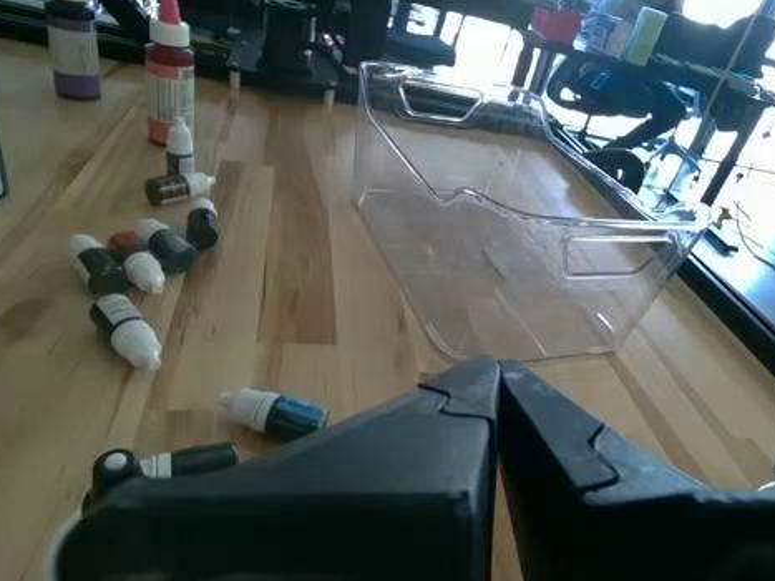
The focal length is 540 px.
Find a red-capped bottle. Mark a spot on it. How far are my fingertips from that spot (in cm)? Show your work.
Where the fingertips would meet: at (502, 376), depth ≈ 10.9 cm
Red-capped bottle: at (168, 52), depth ≈ 41.3 cm
Forward = object depth - fingertip depth = 41.3 - 10.9 = 30.4 cm
Right of the fingertips ≈ -22.9 cm
Down from the fingertips ≈ -19.9 cm
Straight-line distance = √(forward² + right² + down²) = √(30.4² + (-22.9)² + (-19.9)²) = 42.9 cm
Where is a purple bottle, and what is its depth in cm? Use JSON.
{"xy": [68, 17], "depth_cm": 44.0}
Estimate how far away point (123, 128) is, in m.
0.454
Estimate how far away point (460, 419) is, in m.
0.075
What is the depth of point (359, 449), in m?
0.061
